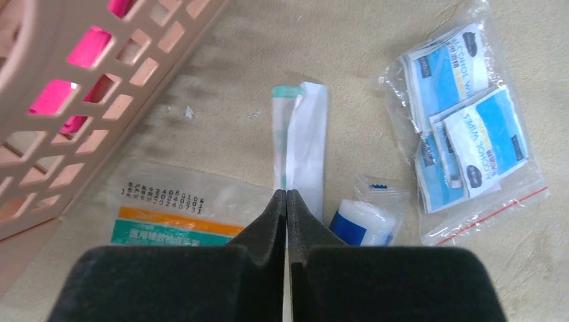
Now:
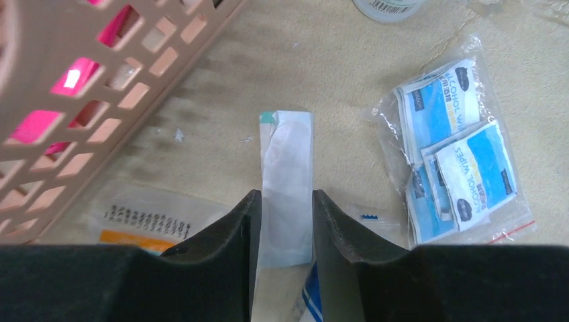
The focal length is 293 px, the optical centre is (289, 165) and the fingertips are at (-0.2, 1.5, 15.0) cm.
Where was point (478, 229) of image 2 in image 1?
[488, 195]
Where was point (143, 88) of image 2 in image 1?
[152, 64]
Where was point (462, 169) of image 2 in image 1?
[471, 135]
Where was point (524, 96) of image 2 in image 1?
[535, 61]
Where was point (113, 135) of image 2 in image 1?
[126, 113]
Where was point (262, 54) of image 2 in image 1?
[267, 28]
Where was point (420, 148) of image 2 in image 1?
[428, 116]
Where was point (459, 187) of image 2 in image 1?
[469, 153]
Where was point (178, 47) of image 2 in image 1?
[185, 22]
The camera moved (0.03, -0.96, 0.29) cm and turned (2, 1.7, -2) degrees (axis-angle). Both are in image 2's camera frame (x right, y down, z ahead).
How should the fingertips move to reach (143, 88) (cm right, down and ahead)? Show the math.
In image 1: (152, 64)
Lens distortion: small
Corrected for the turn = (152, 64) rotated by (-2, -1.7, 2) degrees = (146, 69)
Shift in y = 69 - 88 = -19 px
Pixels from centre = 69 - 165 = -96 px
Depth = (focal length * move down - pixels from centre * move ahead) / shift = (293 * (-0.96) - (-96) * 0.29) / (-19) = (-281.28 - (-27.84)) / (-19) = -253.44 / (-19) = 13.3 cm
Right of the camera = (x - centre x) * depth / focal length = (143 - 289) * 13.3 / 293 = -6.6 cm
Down from the camera = (y - centre y) * depth / focal length = (88 - 165) * 13.3 / 293 = -3.5 cm
Offset = (right, down, depth) - fingertips = (-6.6, -3.5, 13.3) - (-0.2, 1.5, 15.0) = (-6.4, -5.0, -1.7) cm
Would closing now pinch that exact spot? no
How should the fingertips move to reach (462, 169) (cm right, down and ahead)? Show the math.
In image 1: (471, 135)
Lens distortion: small
Corrected for the turn = (471, 135) rotated by (-2, -1.7, 2) degrees = (459, 152)
Shift in y = 152 - 169 = -17 px
Pixels from centre = 152 - 165 = -13 px
Depth = (focal length * move down - pixels from centre * move ahead) / shift = (293 * (-0.96) - (-13) * 0.29) / (-17) = (-281.28 - (-3.77)) / (-17) = -277.51 / (-17) = 16.3 cm
Right of the camera = (x - centre x) * depth / focal length = (462 - 289) * 16.3 / 293 = 9.6 cm
Down from the camera = (y - centre y) * depth / focal length = (169 - 165) * 16.3 / 293 = 0.2 cm
Offset = (right, down, depth) - fingertips = (9.6, 0.2, 16.3) - (-0.2, 1.5, 15.0) = (9.8, -1.3, 1.3) cm
Would closing now pinch that exact spot? no
